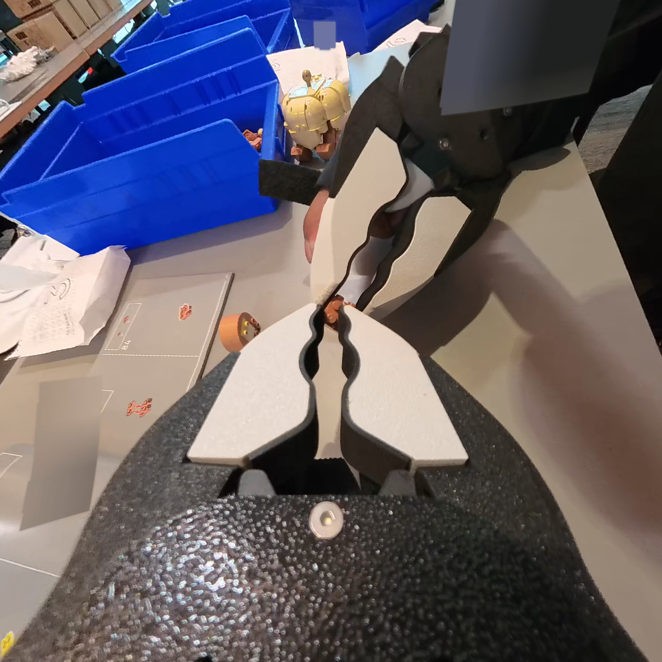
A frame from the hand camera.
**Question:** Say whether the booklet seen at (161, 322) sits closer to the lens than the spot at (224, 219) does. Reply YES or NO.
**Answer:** YES

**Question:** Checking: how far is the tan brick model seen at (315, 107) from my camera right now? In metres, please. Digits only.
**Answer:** 0.291

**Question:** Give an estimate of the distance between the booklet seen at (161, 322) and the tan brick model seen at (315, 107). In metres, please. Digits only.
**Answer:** 0.273

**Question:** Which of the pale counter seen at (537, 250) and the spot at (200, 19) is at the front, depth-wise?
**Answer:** pale counter seen at (537, 250)

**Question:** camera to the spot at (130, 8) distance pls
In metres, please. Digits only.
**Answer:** 1.794

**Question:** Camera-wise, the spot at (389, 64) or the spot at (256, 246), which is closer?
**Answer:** spot at (389, 64)

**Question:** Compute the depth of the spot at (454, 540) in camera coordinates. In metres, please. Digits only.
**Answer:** 0.046

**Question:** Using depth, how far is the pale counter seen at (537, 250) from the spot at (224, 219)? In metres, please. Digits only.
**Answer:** 0.311

